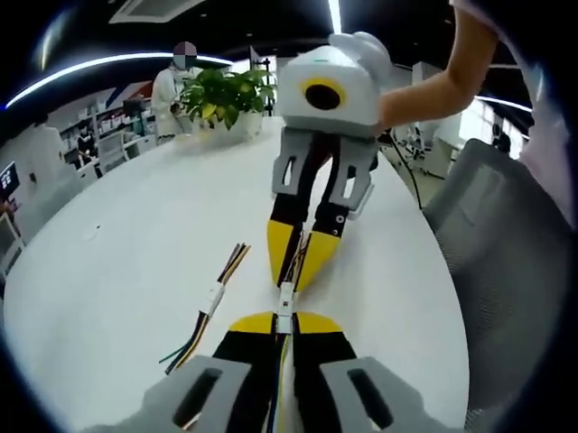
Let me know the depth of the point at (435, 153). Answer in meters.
Roughly 2.624m.
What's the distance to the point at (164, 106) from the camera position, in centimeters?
Roughly 104.8cm.
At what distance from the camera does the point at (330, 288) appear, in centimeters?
Roughly 16.7cm.
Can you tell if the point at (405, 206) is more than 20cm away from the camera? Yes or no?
Yes.
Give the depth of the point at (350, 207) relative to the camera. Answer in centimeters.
Roughly 13.1cm.
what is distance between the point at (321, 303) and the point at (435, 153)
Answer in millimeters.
Roughly 3977mm.
